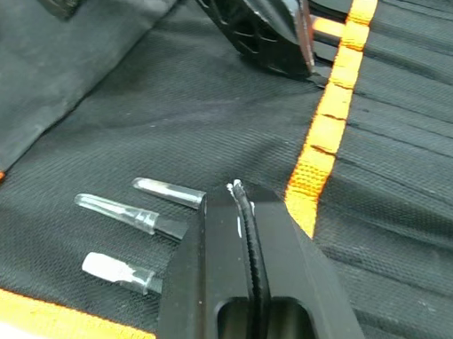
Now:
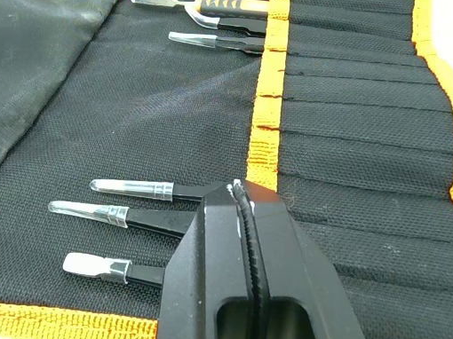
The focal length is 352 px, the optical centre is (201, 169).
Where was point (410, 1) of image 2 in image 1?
out of view
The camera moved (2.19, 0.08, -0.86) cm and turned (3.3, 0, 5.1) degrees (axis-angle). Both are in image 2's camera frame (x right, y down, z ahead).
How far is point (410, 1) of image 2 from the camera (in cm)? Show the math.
Same point in image 1: out of view, so can't triangulate
Estimated depth ~ 17.9 cm
